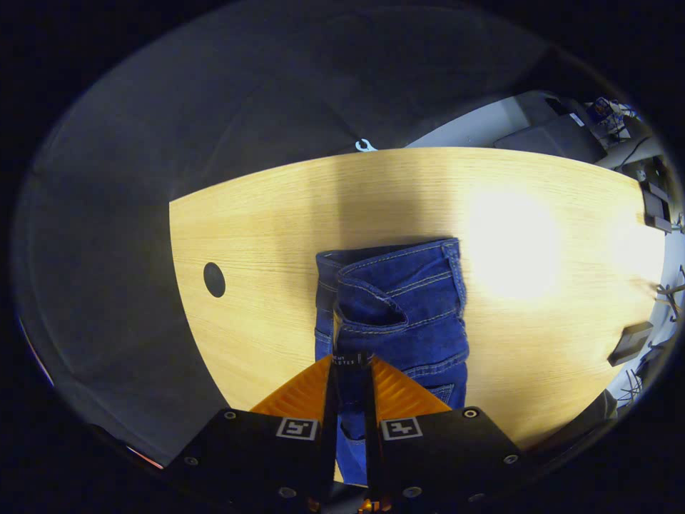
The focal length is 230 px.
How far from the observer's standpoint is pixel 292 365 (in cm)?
26.8

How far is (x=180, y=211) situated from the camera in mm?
320

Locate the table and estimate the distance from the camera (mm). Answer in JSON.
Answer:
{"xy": [529, 235], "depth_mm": 140}

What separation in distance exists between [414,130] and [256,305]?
0.794 m

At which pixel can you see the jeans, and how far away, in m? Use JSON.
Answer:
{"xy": [397, 307], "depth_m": 0.153}

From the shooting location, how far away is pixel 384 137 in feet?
2.156

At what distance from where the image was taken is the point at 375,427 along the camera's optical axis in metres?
0.064

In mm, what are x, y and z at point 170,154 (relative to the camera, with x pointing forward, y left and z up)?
(314, 341, 234)

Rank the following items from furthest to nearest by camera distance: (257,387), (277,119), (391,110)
1. (391,110)
2. (277,119)
3. (257,387)

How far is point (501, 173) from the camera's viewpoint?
0.142 metres

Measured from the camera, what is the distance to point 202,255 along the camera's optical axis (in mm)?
306

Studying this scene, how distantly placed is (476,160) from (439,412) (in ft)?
0.636

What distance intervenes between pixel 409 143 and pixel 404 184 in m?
0.725

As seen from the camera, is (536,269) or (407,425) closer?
(407,425)

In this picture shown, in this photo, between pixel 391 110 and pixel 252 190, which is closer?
pixel 252 190

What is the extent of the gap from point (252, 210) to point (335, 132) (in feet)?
1.493

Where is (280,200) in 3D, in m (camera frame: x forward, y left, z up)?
(0.230, 0.065, 0.068)

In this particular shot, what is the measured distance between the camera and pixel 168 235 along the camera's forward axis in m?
0.358

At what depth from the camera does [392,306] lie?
5.98 inches
